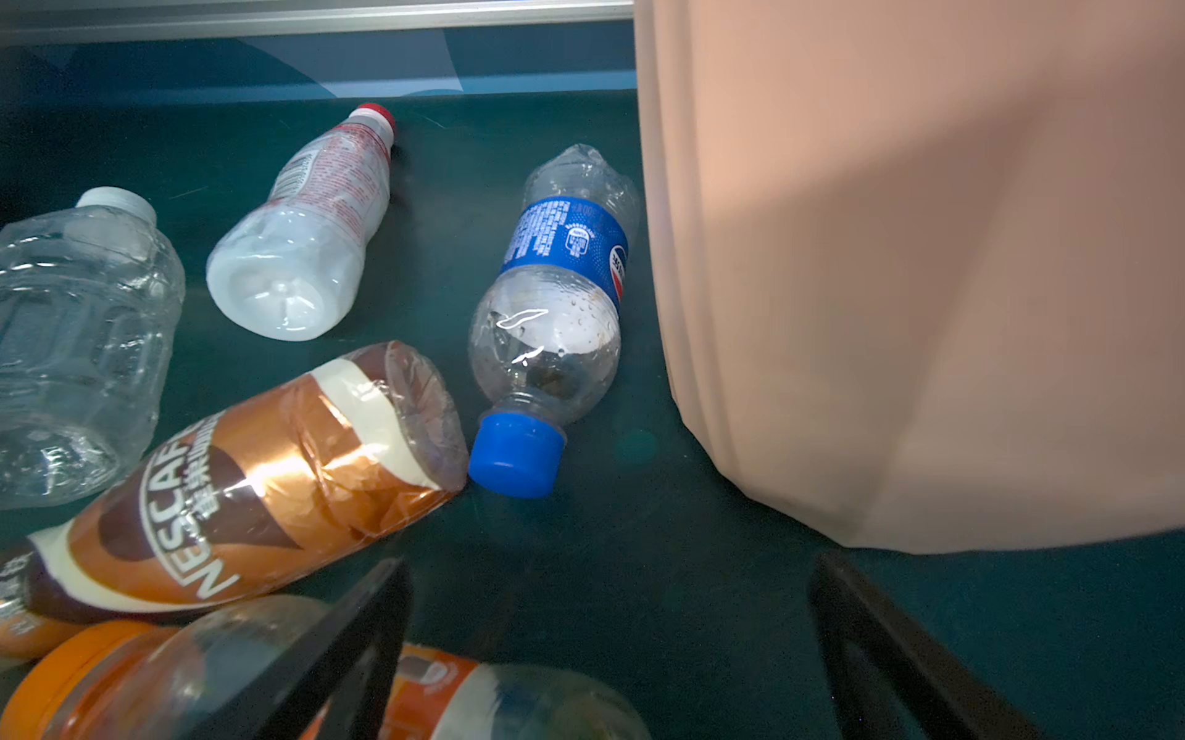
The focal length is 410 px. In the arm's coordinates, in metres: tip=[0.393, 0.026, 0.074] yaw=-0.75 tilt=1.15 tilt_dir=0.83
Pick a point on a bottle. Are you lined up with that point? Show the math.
Bottle: at (545, 335)
Going straight down, the gripper lands at: (594, 623)
Offset right in the picture ≈ -0.017 m
Offset up in the picture ≈ 0.083 m
Picture right, in the arm's axes = (cos(yaw), sin(yaw)) = (cos(-0.75), sin(-0.75)) = (0.732, -0.682)
Picture up, in the arm's axes = (-sin(yaw), cos(yaw)) = (0.682, 0.732)
Move = offset right × picture right + offset up × picture up = -0.017 × (0.732, -0.682) + 0.083 × (0.682, 0.732) = (0.044, 0.072) m
New position = tip + move = (0.393, 0.026) + (0.044, 0.072) = (0.437, 0.098) m
Distance to move = √(0.044² + 0.072²) = 0.084 m
Lined up (within 0.02 m)? 0.084 ≥ 0.02, so no
